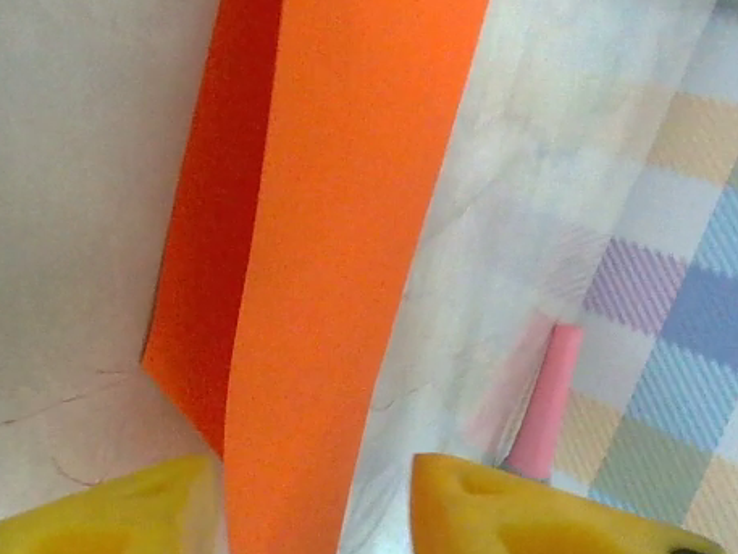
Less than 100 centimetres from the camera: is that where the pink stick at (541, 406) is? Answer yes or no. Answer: yes
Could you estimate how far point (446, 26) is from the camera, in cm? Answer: 16.5 centimetres
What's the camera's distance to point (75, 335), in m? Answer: 0.102 metres
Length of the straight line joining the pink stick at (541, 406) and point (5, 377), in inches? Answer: 20.3 inches
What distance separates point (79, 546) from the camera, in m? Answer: 0.070 metres
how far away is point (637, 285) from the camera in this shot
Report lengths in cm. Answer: 71.9 centimetres
